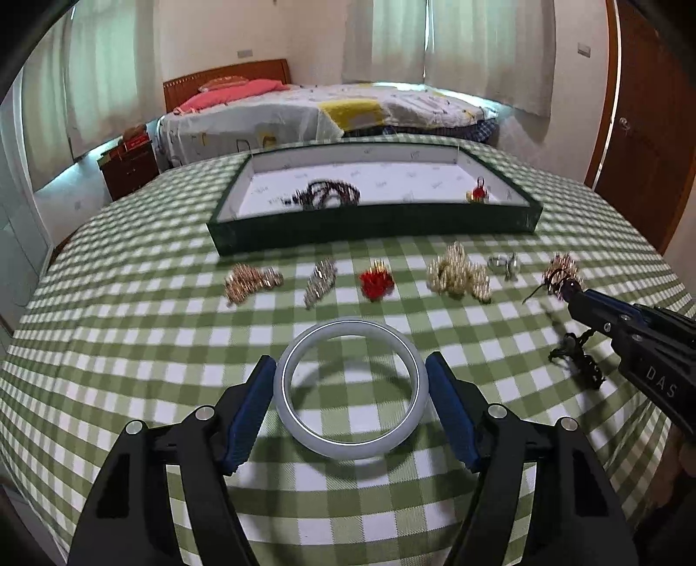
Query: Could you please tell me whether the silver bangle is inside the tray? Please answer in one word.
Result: No
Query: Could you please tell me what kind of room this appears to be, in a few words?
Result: A bedroom
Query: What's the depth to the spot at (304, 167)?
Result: approx. 36 cm
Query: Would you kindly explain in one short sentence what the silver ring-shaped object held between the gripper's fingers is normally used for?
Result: It is normally worn around the wrist as jewellery.
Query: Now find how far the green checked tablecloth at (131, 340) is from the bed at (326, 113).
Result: approx. 62 cm
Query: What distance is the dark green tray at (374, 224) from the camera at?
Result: approx. 22 cm
